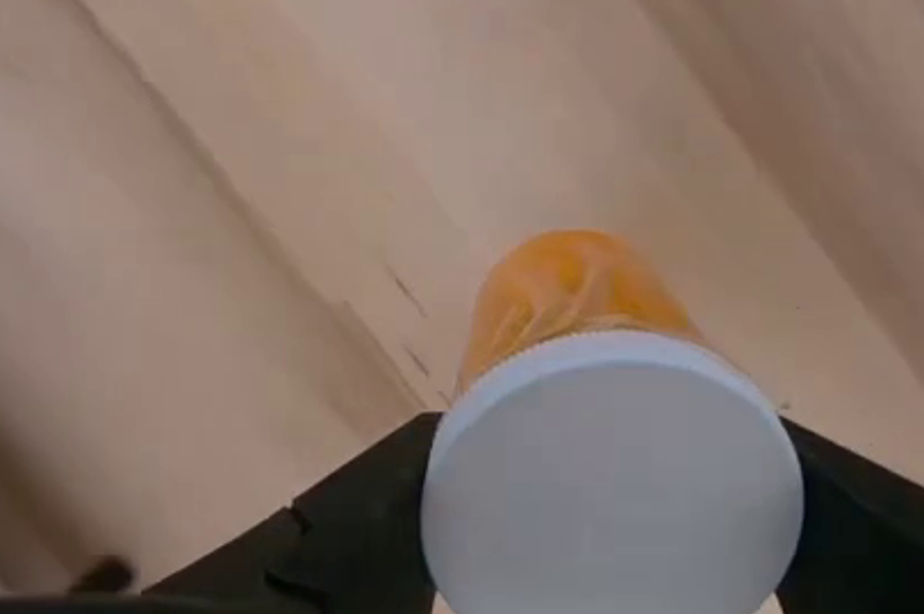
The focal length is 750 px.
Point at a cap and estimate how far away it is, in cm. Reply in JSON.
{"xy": [615, 499], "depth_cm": 8.3}
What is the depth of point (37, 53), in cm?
21.7
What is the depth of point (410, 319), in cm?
20.9
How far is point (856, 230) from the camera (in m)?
0.181
